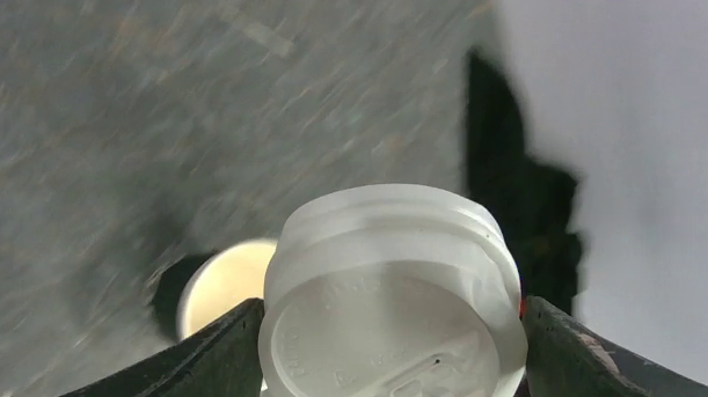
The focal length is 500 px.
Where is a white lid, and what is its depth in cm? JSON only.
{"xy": [394, 338], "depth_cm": 13.1}
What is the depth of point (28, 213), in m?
0.301
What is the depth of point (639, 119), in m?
0.637
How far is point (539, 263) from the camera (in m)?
0.644
